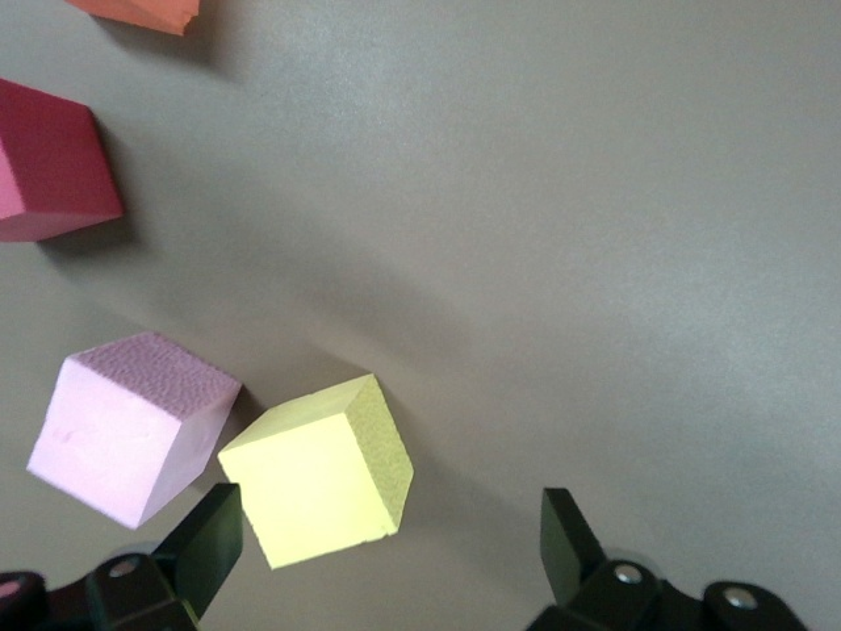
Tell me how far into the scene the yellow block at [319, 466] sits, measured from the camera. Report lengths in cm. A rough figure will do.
approx. 22 centimetres
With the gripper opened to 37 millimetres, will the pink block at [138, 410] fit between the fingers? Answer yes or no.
no
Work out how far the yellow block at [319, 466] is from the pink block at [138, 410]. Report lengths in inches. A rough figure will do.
approx. 3 inches
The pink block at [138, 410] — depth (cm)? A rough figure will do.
approx. 23 centimetres
